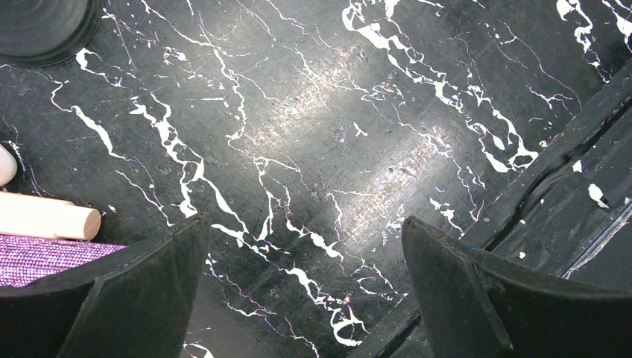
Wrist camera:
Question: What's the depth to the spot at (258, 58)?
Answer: Roughly 27.5 cm.

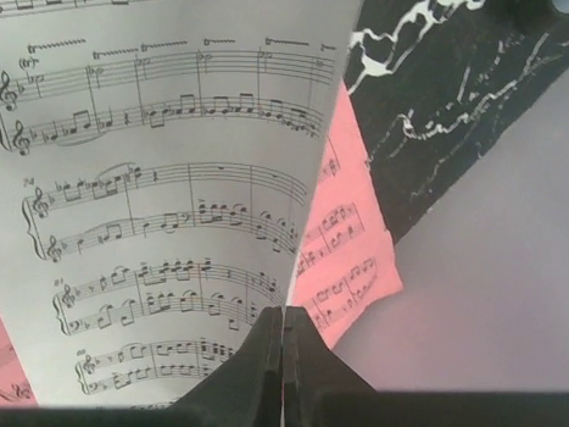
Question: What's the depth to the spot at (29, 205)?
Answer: Roughly 18.0 cm.

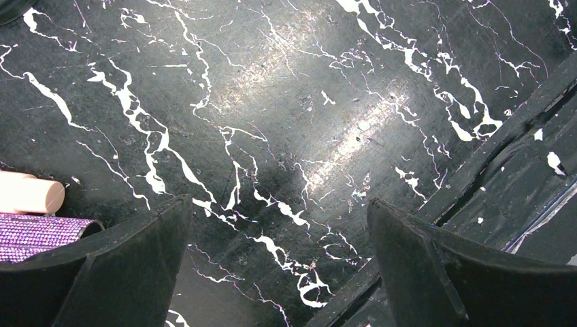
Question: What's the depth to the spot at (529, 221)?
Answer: Roughly 28.1 cm.

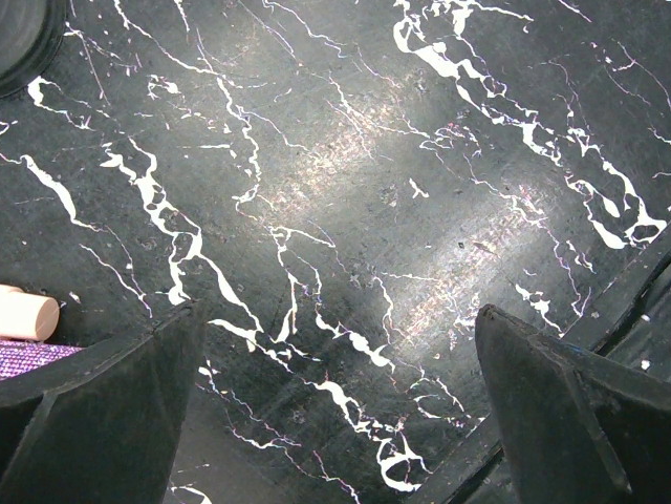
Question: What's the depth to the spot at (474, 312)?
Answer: Roughly 28.3 cm.

